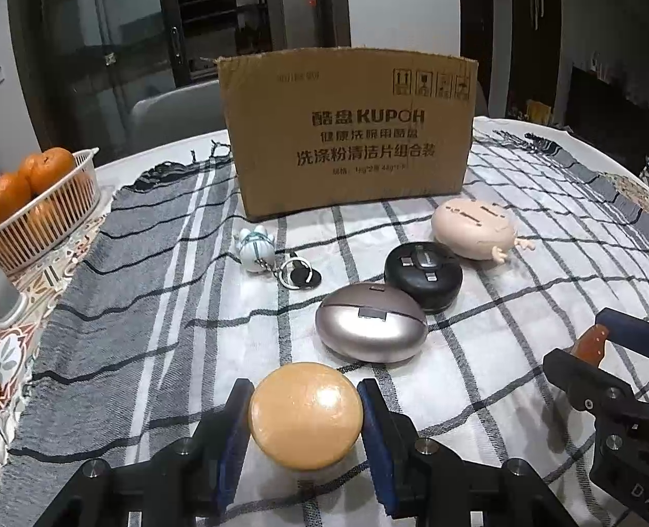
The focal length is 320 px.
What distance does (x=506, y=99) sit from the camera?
7.416ft

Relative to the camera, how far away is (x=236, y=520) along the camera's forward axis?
0.104 m

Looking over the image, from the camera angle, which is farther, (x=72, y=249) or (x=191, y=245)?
(x=72, y=249)

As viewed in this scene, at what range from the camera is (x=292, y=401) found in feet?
0.308

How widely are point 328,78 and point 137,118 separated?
554mm

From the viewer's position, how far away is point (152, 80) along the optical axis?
116.8 centimetres

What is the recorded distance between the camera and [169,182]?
395mm

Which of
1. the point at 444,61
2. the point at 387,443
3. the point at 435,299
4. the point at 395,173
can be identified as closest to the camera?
the point at 387,443

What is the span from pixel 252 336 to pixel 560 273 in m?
0.261

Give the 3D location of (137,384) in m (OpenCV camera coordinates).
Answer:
(-0.115, 0.071, 0.160)

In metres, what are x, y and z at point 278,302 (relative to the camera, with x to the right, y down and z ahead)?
(-0.031, 0.026, 0.210)

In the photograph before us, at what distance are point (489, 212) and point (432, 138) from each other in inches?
3.64

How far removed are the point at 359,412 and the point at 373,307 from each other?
0.077 meters

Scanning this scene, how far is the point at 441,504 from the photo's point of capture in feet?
0.161

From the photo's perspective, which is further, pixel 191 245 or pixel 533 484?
pixel 191 245

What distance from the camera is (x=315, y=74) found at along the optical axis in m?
0.217

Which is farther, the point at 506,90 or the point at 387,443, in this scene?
the point at 506,90

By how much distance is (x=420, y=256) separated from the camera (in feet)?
0.665

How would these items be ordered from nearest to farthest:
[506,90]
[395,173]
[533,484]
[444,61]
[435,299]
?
1. [533,484]
2. [435,299]
3. [444,61]
4. [395,173]
5. [506,90]

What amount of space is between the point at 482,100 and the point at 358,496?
0.932 metres

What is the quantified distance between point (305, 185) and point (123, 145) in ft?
5.049

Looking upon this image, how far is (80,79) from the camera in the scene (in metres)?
1.014

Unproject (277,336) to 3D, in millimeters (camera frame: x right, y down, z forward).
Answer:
(-28, 44, 188)
